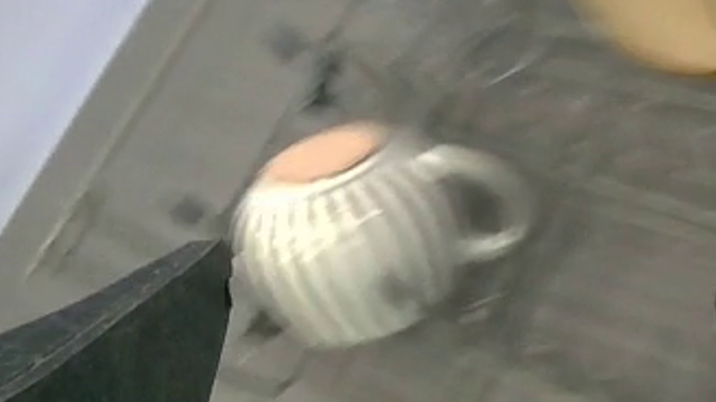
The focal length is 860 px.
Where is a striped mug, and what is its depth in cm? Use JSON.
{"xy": [354, 241], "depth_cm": 35.7}
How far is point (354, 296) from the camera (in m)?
0.365
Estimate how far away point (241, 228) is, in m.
0.385
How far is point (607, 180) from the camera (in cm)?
45.6
